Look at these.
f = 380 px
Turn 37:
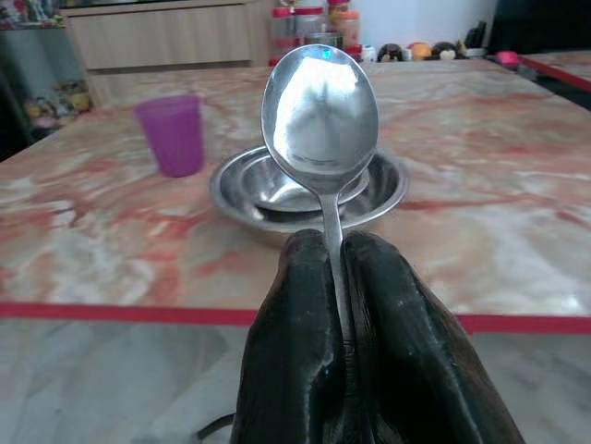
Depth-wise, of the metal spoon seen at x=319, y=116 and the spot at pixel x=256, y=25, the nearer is the metal spoon seen at x=319, y=116.
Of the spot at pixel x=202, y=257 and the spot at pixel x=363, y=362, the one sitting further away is the spot at pixel x=202, y=257.
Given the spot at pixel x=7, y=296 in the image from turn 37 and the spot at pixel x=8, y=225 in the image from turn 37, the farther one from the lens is the spot at pixel x=8, y=225 in the image from turn 37.
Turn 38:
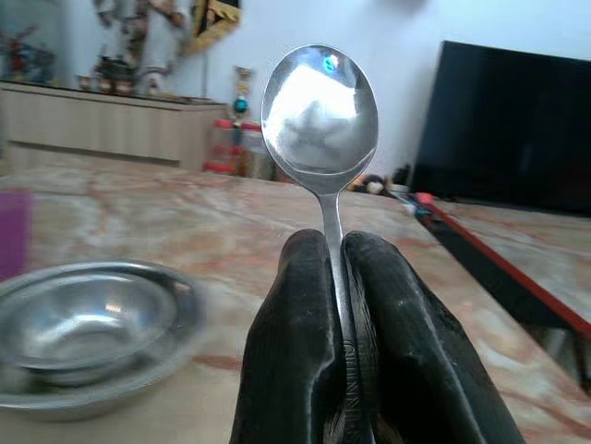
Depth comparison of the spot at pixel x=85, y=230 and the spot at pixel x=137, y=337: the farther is the spot at pixel x=85, y=230.
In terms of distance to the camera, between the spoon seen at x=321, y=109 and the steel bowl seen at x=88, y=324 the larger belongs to the steel bowl.
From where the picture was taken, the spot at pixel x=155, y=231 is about 20 in away.
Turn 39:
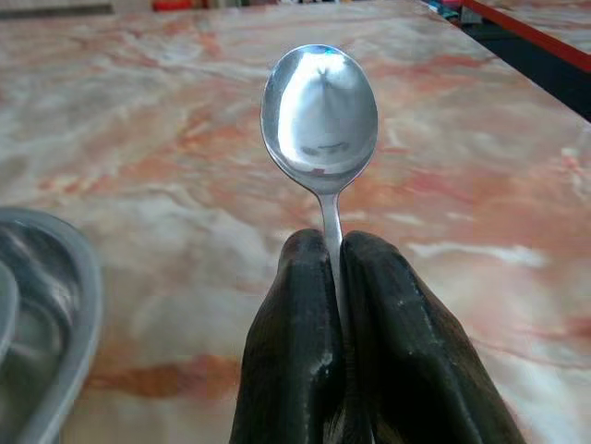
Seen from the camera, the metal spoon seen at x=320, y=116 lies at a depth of 5 in.
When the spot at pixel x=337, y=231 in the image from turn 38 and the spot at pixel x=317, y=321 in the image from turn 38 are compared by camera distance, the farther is the spot at pixel x=337, y=231 in the image from turn 38.
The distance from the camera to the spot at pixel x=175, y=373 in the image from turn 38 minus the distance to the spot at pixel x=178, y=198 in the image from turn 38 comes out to -17 in.
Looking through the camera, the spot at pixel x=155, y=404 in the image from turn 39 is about 5 in away.
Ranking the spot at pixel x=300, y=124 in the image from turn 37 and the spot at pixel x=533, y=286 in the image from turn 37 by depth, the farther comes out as the spot at pixel x=533, y=286 in the image from turn 37.
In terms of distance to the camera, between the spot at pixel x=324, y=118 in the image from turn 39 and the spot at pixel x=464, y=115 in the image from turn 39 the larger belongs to the spot at pixel x=464, y=115 in the image from turn 39.
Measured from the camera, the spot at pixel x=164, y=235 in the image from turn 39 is 8 in away.
